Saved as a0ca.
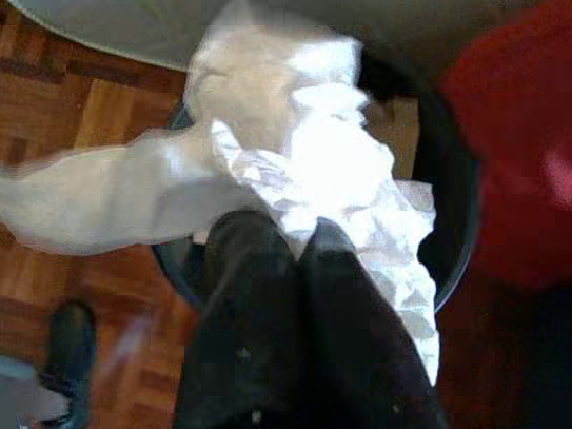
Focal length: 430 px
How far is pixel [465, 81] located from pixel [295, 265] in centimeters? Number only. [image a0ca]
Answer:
31.8
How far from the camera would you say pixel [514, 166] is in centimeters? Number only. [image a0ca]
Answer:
36.4
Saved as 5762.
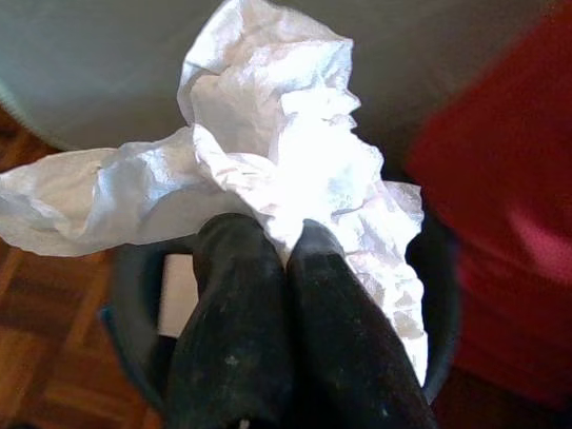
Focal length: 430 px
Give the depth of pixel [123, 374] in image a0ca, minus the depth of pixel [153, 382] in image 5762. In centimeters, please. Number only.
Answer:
31.3
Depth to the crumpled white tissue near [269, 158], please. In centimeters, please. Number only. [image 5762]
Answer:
9.9
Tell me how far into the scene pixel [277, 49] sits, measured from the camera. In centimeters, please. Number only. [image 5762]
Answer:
11.0
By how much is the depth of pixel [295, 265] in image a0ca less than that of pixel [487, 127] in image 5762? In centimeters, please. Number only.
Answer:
20.5
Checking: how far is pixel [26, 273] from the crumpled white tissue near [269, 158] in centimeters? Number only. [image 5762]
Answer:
69.2
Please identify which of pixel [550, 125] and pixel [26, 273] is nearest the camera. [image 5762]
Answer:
pixel [550, 125]
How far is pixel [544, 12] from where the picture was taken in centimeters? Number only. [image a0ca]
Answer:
23.9
